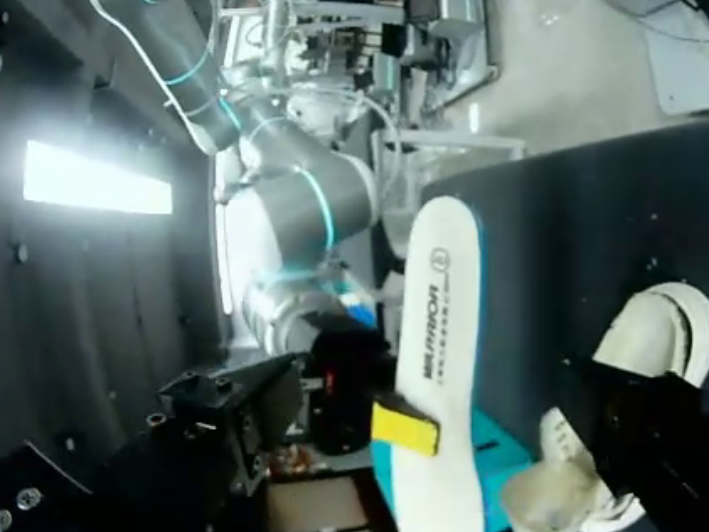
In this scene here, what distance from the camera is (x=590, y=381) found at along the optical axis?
7.2 cm

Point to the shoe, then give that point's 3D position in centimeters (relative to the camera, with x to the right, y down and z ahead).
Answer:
(647, 332), at (20.6, 5.4, 18.9)

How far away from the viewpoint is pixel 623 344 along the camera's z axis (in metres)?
0.198

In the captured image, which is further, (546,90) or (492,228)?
(546,90)

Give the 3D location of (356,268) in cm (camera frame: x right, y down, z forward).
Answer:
(0.8, 1.3, 176.0)

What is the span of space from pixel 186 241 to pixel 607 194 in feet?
18.140

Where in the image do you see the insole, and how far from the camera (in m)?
[438, 396], 0.174 m

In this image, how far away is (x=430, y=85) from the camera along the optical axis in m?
2.242

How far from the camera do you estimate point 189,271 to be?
5112 mm

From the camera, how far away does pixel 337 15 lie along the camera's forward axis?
68.50 inches

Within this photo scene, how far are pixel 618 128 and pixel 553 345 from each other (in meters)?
0.996

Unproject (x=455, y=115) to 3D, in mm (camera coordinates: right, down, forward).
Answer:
(627, -973, 2083)

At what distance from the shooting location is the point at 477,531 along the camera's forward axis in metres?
0.140

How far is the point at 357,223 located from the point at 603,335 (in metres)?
0.292

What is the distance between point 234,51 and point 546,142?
4723 millimetres

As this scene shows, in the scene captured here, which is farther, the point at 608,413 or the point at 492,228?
the point at 492,228

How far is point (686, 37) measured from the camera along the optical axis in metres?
0.461

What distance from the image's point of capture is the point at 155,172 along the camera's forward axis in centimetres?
403.7

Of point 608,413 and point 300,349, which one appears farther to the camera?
point 300,349
